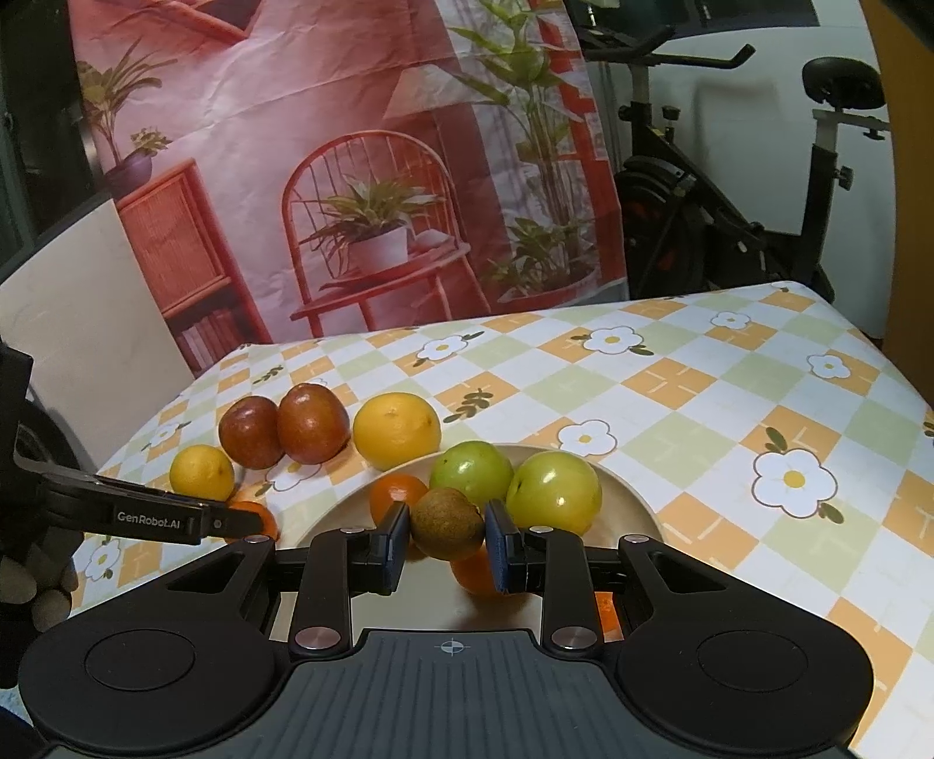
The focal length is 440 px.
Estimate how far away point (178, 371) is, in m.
1.160
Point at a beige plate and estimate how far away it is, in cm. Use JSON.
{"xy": [429, 599], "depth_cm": 20.4}
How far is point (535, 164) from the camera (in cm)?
100.6
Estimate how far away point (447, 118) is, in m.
0.878
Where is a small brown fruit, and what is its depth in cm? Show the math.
Position in the image: (313, 417)
Endpoints: (314, 384), (314, 463)
Apparent span = 463 − 384 = 79 px
True span ≈ 6.4 cm
Depth = focal length × true span ÷ apparent span = 440 × 6.4 ÷ 79 = 35.6 cm
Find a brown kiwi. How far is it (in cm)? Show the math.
Position in the image: (445, 520)
Endpoints: (419, 499), (473, 553)
Apparent span = √((473 − 419)² + (553 − 499)²) = 76 px
True span ≈ 2.5 cm
Depth = focal length × true span ÷ apparent span = 440 × 2.5 ÷ 76 = 14.5 cm
